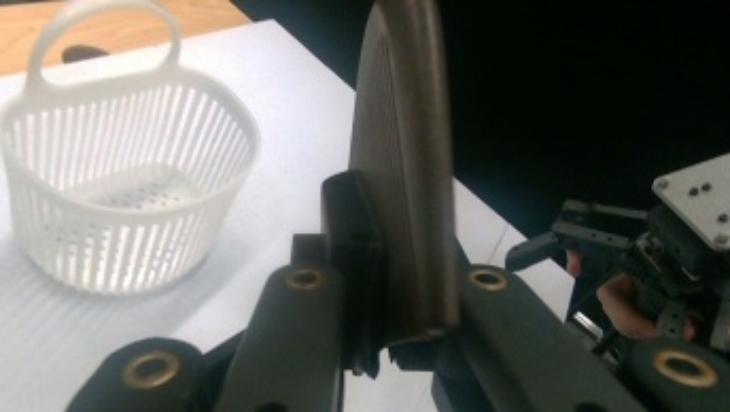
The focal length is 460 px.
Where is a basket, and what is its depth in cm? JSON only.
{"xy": [132, 147], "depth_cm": 31.0}
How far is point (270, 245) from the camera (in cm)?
36.6
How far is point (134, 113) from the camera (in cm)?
28.6
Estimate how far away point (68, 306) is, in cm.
26.6
